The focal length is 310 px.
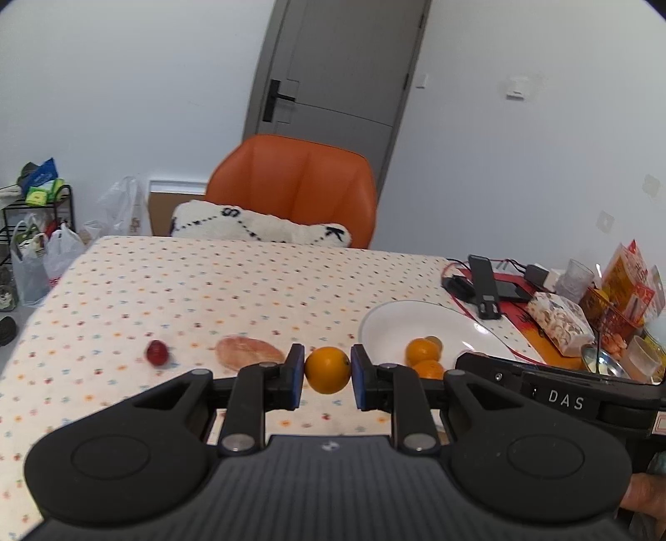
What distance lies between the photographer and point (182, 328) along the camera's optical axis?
0.306 m

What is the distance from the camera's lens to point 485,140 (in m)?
1.093

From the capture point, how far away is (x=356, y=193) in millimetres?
795

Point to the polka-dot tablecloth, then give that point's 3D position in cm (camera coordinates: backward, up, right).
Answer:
(208, 287), at (-38.3, -1.2, -15.7)

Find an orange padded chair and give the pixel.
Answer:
(294,183)

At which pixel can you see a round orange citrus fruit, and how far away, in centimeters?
(328, 369), 13.9 centimeters

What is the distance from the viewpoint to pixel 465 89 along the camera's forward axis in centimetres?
116.0

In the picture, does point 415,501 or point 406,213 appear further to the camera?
point 406,213

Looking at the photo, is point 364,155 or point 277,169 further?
point 364,155

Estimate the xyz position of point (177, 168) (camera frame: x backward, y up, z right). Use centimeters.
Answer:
(-146.4, 59.8, -82.2)

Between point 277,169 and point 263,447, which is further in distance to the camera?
point 277,169

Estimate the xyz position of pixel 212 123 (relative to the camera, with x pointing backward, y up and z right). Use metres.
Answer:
(-1.400, 0.812, -0.614)

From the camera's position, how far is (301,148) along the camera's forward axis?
0.843 meters

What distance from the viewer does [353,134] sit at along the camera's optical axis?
1.653m

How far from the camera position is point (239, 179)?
806mm

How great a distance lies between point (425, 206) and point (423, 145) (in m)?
0.348

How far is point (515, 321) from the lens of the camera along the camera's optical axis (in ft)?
1.644

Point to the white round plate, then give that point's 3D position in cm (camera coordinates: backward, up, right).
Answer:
[400,323], at (-36.9, -5.4, 8.6)

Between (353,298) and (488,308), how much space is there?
24.5 cm

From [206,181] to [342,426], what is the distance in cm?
161.9

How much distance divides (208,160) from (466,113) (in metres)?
1.330
